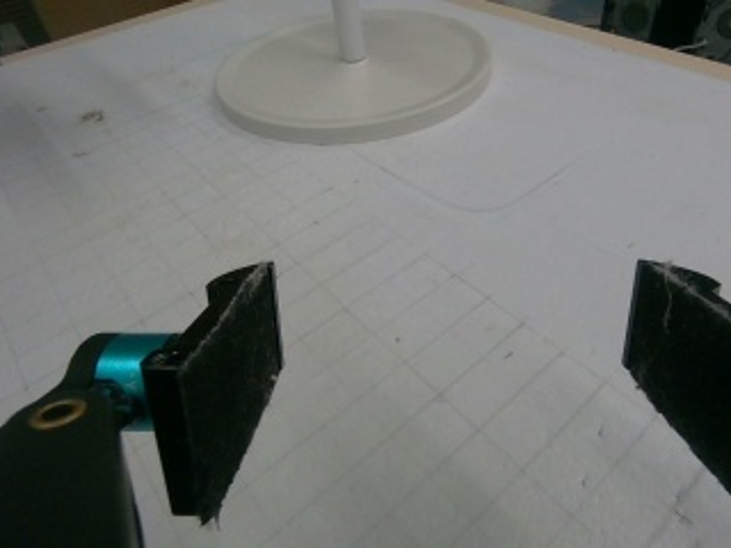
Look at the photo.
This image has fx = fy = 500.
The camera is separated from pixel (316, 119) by 0.318 m.
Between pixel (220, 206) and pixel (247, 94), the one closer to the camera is pixel (220, 206).
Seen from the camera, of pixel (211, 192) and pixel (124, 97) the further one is pixel (124, 97).
